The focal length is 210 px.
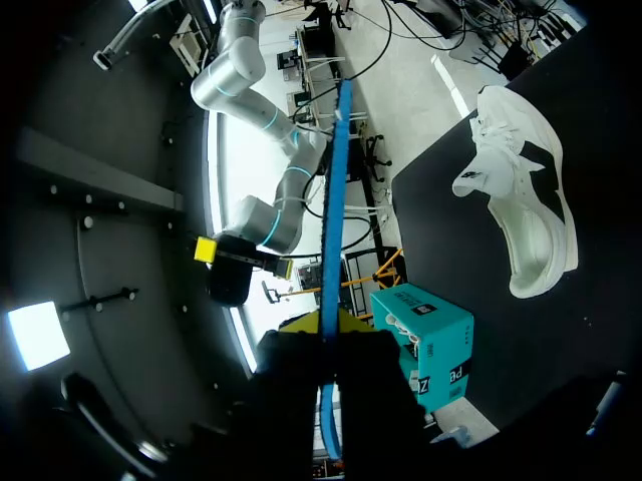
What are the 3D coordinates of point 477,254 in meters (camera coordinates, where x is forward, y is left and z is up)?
(0.357, -0.317, -0.038)

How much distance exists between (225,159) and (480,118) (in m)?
3.77

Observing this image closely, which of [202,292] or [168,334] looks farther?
[202,292]

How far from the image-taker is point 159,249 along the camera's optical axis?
251.3 cm

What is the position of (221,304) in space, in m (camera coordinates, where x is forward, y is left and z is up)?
(0.288, 0.162, -0.106)

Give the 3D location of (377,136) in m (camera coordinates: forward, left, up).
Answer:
(2.457, -0.671, 1.279)

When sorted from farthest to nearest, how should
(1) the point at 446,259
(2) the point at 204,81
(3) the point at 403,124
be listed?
1. (3) the point at 403,124
2. (1) the point at 446,259
3. (2) the point at 204,81

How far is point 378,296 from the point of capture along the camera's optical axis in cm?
69.0

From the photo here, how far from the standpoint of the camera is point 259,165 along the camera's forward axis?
325.3cm

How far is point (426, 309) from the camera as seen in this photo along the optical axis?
487 millimetres

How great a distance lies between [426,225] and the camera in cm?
56.5

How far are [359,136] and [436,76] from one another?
2157mm

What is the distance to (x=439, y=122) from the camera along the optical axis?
128.3 centimetres

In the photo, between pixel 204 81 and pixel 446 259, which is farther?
pixel 446 259

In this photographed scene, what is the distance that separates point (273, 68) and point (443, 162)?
4.46 metres

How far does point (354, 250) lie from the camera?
336.2cm

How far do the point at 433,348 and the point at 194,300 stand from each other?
3634 millimetres

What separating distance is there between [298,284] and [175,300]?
6.659 feet

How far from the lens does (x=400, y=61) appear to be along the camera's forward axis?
140.5 cm

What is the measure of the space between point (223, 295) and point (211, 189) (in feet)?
10.58

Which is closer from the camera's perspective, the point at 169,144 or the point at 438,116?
the point at 438,116

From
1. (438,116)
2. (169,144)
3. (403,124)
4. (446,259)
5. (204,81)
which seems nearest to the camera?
(204,81)

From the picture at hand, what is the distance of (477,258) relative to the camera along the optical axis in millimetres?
359
